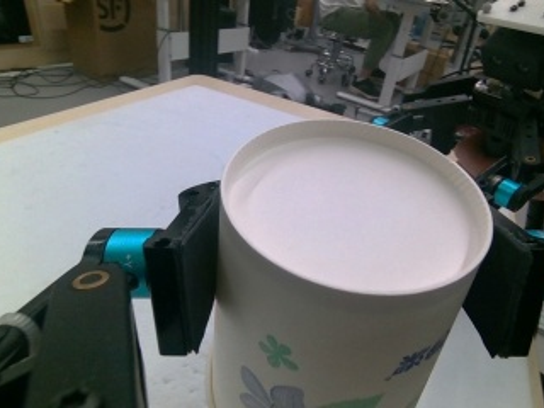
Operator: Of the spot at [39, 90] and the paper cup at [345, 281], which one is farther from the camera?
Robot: spot at [39, 90]
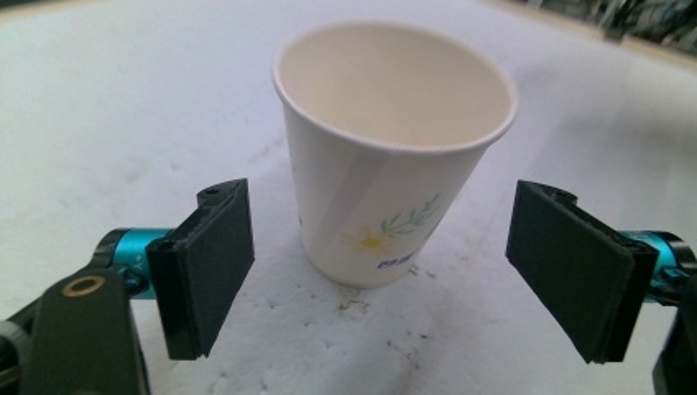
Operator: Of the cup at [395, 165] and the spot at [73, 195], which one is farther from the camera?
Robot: spot at [73, 195]
